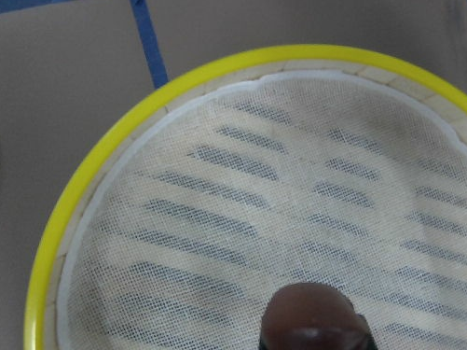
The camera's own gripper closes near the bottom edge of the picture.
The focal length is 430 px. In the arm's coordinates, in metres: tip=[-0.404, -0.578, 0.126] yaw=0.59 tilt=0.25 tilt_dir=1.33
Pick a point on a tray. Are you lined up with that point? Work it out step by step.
Tray: pixel (52, 260)
Going straight down, the gripper lands at: (312, 342)
Offset right in the image ≈ -0.095 m
Offset up in the image ≈ 0.031 m
Image right, in the arm's axes = (cos(yaw), sin(yaw)) = (cos(0.59), sin(0.59)) = (0.831, 0.556)
Image up, in the arm's axes = (-sin(yaw), cos(yaw)) = (-0.556, 0.831)
Move = offset right × image right + offset up × image up = -0.095 × (0.831, 0.556) + 0.031 × (-0.556, 0.831) = (-0.096, -0.027) m
Goal = tip + move = (-0.404, -0.578) + (-0.096, -0.027) = (-0.500, -0.605) m
Length of the move = √((-0.096)² + (-0.027)²) = 0.100 m
Lined up (within 0.02 m)? 0.100 ≥ 0.02, so no
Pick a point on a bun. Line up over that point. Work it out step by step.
Bun: pixel (313, 330)
Going straight down, the gripper lands at: (312, 342)
Offset right in the image ≈ -0.008 m
Offset up in the image ≈ 0.013 m
Image right, in the arm's axes = (cos(yaw), sin(yaw)) = (cos(0.59), sin(0.59)) = (0.831, 0.556)
Image up, in the arm's axes = (-sin(yaw), cos(yaw)) = (-0.556, 0.831)
Move = offset right × image right + offset up × image up = -0.008 × (0.831, 0.556) + 0.013 × (-0.556, 0.831) = (-0.014, 0.006) m
Goal = tip + move = (-0.404, -0.578) + (-0.014, 0.006) = (-0.418, -0.572) m
Length of the move = √((-0.014)² + 0.006²) = 0.015 m
Already lined up (within 0.02 m)? 0.015 < 0.02, so yes
